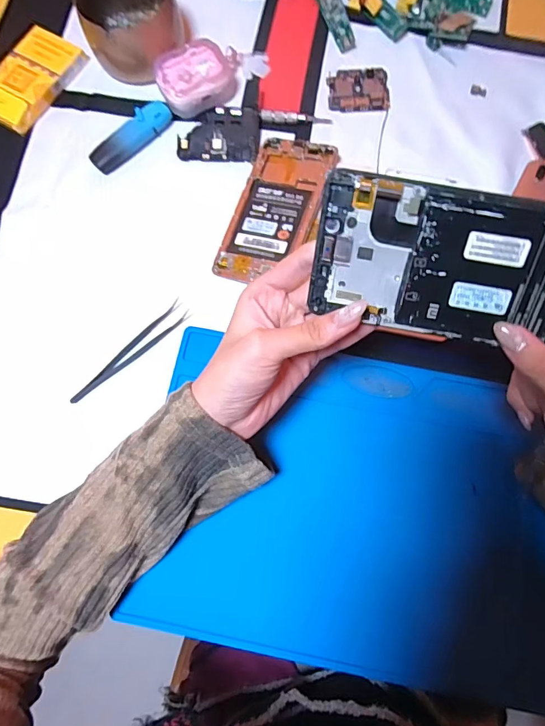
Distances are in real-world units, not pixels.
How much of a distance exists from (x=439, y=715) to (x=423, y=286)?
416 millimetres

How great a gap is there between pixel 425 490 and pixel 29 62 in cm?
52.1

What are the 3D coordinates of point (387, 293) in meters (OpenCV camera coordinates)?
(0.064, -0.037, 0.233)

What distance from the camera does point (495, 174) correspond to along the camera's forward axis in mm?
381

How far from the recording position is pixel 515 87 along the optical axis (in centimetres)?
40.8

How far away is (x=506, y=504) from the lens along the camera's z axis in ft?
0.967

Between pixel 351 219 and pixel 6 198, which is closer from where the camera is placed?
pixel 351 219

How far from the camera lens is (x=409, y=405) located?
32.9 centimetres

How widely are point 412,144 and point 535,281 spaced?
0.243 meters

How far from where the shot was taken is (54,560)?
26.6cm

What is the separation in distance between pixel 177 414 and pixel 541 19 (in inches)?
20.38

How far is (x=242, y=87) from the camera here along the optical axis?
1.415 ft

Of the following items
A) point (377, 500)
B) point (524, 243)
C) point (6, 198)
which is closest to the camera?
point (524, 243)

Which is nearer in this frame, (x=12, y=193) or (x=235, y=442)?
(x=235, y=442)

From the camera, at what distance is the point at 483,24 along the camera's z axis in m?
0.435

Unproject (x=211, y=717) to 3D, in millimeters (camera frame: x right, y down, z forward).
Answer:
(-60, 357, 401)

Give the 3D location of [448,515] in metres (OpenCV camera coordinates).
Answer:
(0.135, 0.117, 0.306)

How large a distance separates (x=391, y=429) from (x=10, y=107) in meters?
0.442

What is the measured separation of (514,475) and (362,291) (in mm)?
187

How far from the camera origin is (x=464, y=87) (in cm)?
41.4

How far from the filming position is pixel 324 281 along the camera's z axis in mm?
236

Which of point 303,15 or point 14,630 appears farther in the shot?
point 303,15

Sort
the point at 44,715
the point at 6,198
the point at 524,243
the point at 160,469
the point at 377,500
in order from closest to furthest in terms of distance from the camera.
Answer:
the point at 524,243 < the point at 160,469 < the point at 377,500 < the point at 6,198 < the point at 44,715
